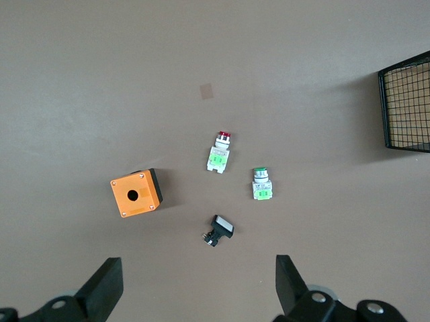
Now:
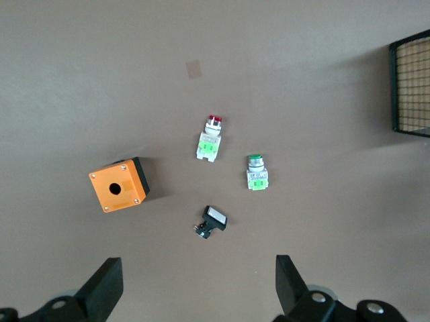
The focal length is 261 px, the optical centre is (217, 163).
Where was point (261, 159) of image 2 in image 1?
[265, 171]
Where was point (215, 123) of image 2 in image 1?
[224, 138]
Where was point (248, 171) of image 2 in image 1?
[254, 182]
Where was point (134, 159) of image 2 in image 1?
[150, 169]
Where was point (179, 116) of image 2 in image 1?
[192, 132]
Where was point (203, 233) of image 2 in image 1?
[211, 240]
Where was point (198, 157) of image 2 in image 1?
[208, 168]
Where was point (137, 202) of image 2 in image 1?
[152, 208]
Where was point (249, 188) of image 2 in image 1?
[255, 198]
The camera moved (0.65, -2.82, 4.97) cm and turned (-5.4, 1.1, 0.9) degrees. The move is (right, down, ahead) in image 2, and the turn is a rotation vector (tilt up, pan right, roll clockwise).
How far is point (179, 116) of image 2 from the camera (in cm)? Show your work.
Same point in image 1: (192, 132)
Lens distortion: small
With the camera's turn undone = (192, 132) rotated by (5.4, -1.1, -0.9) degrees = (186, 107)
Disparity in y = 107 - 116 = -9 px, too small to triangulate
Estimated depth ~ 48.5 cm
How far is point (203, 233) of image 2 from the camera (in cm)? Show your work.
Same point in image 1: (211, 240)
Lens distortion: small
With the camera's turn undone = (211, 240) rotated by (5.4, -1.1, -0.9) degrees = (207, 214)
Disparity in y = 214 - 233 = -19 px
Pixels from centre = 214 - 163 = 51 px
Depth = (focal length * move down - pixels from centre * move ahead) / disparity = (261 * (-2.82) - 51 * 4.97) / (-19) = (-736.02 - 253.47) / (-19) = -989.49 / (-19) = 52.1 cm
